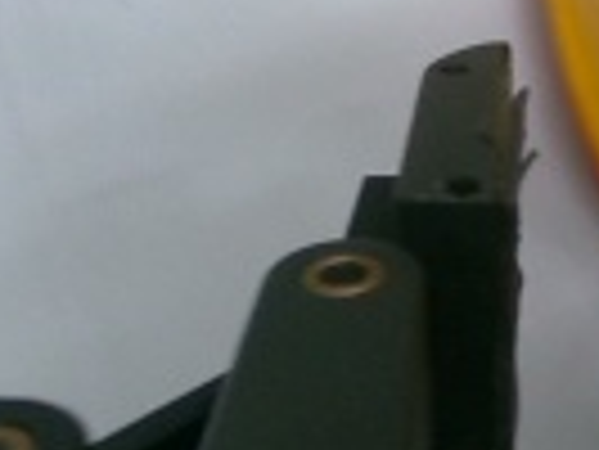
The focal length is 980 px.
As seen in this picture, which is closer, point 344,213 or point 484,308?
point 484,308

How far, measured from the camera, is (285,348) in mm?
71

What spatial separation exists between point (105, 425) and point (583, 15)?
0.097m

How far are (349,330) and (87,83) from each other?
101 millimetres

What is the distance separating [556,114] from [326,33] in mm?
42

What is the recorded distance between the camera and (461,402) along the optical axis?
0.084 meters

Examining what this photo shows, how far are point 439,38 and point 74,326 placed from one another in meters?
0.075

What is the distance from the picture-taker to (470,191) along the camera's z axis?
8.3 centimetres

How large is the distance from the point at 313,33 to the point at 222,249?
4.3 cm

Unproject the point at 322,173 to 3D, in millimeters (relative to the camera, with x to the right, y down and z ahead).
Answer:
(4, -8, 155)

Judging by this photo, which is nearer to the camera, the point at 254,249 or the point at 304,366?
the point at 304,366

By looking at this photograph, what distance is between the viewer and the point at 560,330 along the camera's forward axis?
0.142 meters

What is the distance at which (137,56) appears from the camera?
165 millimetres

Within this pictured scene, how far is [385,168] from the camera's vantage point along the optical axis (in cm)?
15.6

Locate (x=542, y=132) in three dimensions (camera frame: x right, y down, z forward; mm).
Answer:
(41, -15, 160)

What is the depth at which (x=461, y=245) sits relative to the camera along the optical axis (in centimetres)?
8.0

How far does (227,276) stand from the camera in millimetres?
146

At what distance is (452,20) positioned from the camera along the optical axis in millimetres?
172

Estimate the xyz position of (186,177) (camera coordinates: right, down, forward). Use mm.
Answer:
(-16, -7, 154)

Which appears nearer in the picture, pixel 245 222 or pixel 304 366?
pixel 304 366
